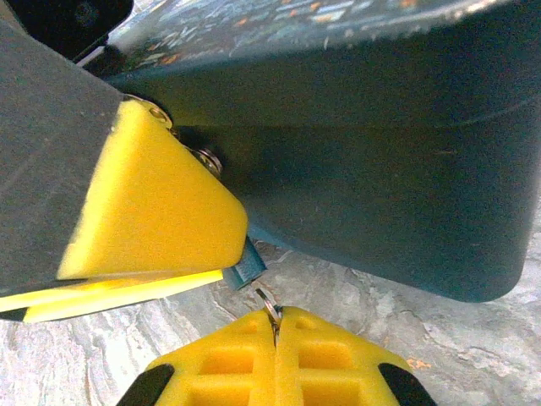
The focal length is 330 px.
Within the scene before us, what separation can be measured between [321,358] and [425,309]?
5.6cm

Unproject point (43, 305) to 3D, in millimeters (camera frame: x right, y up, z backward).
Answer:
(-60, -27, -86)

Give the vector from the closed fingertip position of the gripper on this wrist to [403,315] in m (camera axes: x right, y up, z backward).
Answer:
(0.044, -0.003, -0.020)

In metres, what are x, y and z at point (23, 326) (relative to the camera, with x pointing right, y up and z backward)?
(-0.165, -0.082, -0.217)

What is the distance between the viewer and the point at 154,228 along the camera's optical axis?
6.4 cm

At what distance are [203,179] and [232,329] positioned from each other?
0.120 feet

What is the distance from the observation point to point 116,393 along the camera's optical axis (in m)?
0.153

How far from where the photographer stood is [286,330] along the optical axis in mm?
78

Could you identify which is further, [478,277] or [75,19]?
[75,19]

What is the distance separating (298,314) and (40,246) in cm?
6.0

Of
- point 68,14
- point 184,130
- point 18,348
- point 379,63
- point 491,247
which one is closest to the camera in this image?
point 379,63

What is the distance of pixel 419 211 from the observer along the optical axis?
0.063 m

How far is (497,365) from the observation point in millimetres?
94

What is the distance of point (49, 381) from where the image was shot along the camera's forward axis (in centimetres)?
17.8

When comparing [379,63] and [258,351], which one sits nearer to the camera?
[379,63]

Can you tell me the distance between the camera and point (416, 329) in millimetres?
109

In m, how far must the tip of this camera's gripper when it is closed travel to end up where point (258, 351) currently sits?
0.025

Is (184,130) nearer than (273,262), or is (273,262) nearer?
(184,130)

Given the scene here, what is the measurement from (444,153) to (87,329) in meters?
0.205

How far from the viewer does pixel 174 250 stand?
6.7 cm

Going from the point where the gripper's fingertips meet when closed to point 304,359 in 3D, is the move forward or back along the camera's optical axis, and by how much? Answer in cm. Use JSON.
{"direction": "back", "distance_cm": 2.1}

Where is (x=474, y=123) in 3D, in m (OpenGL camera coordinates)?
(0.028, 0.011, -0.045)

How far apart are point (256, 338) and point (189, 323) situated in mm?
91

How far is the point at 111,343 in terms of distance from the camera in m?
0.171

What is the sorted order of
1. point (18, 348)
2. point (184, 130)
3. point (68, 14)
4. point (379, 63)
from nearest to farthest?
point (379, 63) < point (184, 130) < point (68, 14) < point (18, 348)

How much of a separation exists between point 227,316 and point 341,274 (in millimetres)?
54

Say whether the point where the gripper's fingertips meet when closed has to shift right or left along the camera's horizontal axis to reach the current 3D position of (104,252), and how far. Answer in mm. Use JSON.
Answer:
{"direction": "left", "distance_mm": 30}
